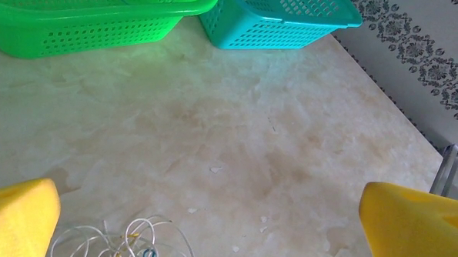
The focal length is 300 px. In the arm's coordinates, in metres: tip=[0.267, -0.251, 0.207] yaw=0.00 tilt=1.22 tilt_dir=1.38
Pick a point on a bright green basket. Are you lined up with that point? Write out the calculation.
Bright green basket: pixel (43, 0)
Going straight down, the gripper lands: below the picture
Offset right in the picture ≈ -0.124 m
Offset up in the picture ≈ 0.263 m
Picture right, in the arm's axes = (cos(yaw), sin(yaw)) = (cos(0.00), sin(0.00)) = (1.000, 0.000)
Picture up, in the arm's axes = (-sin(yaw), cos(yaw)) = (0.000, 1.000)
Move = offset right × picture right + offset up × picture up = -0.124 × (1.000, 0.000) + 0.263 × (0.000, 1.000) = (-0.124, 0.263) m
Goal = tip + move = (0.267, -0.251) + (-0.124, 0.263) = (0.143, 0.012) m
Length of the move = √((-0.124)² + 0.263²) = 0.291 m
Lined up (within 0.02 m)? 0.291 ≥ 0.02, so no
